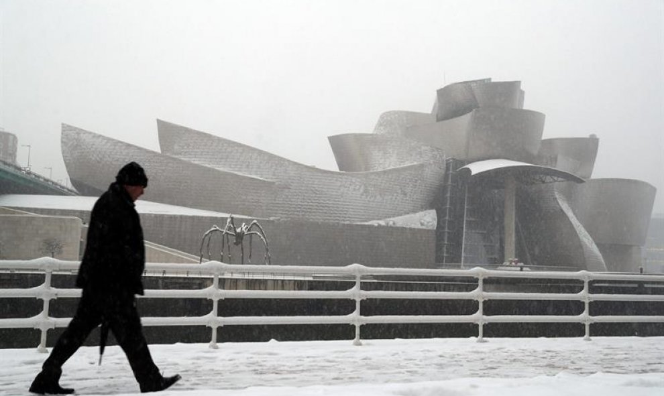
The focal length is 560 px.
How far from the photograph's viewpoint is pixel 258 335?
809cm

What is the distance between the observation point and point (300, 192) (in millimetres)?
32500

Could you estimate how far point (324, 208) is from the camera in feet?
108

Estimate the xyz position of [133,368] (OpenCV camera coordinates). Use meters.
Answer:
(-1.38, 1.19, 3.94)

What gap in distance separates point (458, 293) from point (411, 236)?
2464cm

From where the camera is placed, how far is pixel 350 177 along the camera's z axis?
1342 inches

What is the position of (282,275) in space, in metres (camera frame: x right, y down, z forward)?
(-1.57, 2.46, 18.02)

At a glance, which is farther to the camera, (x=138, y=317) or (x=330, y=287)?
(x=330, y=287)

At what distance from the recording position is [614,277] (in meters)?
8.78

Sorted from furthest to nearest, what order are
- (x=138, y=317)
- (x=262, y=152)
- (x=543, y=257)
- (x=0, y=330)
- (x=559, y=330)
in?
(x=543, y=257) > (x=262, y=152) > (x=559, y=330) > (x=0, y=330) > (x=138, y=317)

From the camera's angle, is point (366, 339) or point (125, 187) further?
point (366, 339)

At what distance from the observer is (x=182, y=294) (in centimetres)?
616

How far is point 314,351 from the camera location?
245 inches

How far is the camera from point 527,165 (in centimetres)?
3312

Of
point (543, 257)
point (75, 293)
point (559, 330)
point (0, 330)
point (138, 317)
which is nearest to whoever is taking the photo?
point (138, 317)

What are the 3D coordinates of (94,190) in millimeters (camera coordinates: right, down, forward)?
(-13808, -428, 32781)

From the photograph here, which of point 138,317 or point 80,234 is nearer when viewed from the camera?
point 138,317

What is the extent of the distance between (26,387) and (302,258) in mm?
25895

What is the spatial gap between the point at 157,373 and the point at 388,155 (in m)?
35.9

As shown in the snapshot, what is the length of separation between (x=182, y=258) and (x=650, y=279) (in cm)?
1856

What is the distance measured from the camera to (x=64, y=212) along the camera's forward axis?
25.9 m

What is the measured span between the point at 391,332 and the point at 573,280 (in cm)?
1131

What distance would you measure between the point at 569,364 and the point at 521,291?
5.95m
